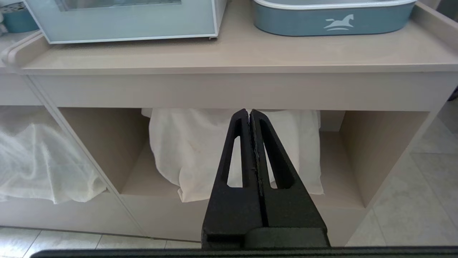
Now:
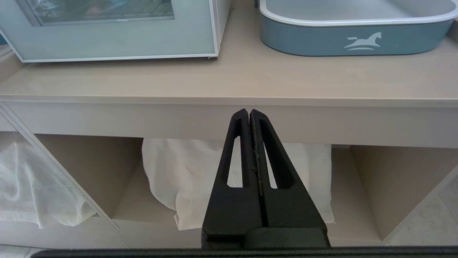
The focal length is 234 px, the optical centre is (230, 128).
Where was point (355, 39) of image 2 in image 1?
[332, 20]
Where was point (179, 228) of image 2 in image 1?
[182, 200]
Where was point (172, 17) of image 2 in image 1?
[179, 3]
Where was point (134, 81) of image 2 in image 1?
[147, 57]
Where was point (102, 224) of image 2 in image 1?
[111, 200]
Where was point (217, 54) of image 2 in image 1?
[216, 35]
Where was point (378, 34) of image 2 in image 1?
[351, 16]
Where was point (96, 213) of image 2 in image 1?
[107, 189]
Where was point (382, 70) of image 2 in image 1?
[355, 46]
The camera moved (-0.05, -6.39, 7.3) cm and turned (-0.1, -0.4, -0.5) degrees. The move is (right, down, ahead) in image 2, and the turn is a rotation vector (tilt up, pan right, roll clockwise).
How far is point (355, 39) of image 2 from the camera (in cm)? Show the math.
Match in image 1: (332, 20)
Lens distortion: small
Corrected for the turn = (332, 20) rotated by (0.1, 0.4, 0.5) degrees = (335, 20)
Disparity in x = 335 − 355 = -20 px
Pixels from centre = 335 − 230 = 105 px
Depth = (focal length × move right − pixels from centre × move ahead) / disparity = (234 × (-0.05) − 105 × 7.3) / (-20) = (-11.7 − 766.5) / (-20) = -778.2 / (-20) = 38.9 cm
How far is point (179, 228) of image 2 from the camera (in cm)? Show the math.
Match in image 1: (182, 200)
Lens distortion: small
Corrected for the turn = (182, 200) rotated by (0.1, 0.4, 0.5) degrees = (183, 199)
Disparity in y = 199 − 228 = -29 px
Pixels from centre = 199 − 128 = 71 px
Depth = (focal length × move down − pixels from centre × move ahead) / disparity = (234 × (-6.39) − 71 × 7.3) / (-29) = (-1495.26 − 518.3) / (-29) = -2013.56 / (-29) = 69.4 cm
